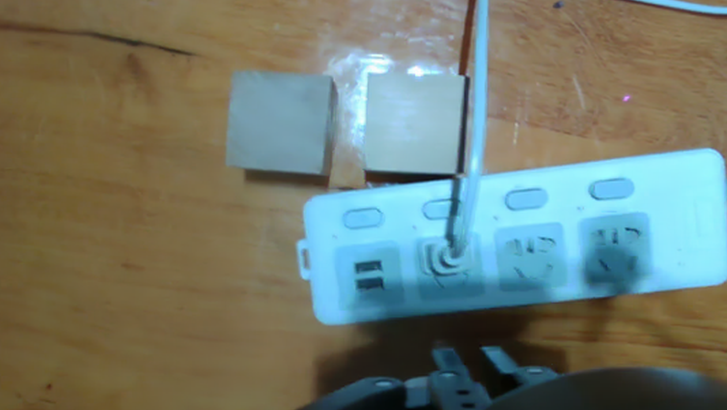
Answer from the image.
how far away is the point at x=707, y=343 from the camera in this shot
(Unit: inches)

Somewhere near 13.5 inches.

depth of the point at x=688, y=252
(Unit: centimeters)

That's 31.0 centimeters.

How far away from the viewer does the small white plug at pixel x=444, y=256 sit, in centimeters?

About 31.2 centimeters from the camera.

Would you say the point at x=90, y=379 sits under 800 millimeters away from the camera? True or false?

True

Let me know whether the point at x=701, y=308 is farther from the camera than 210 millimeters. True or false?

True

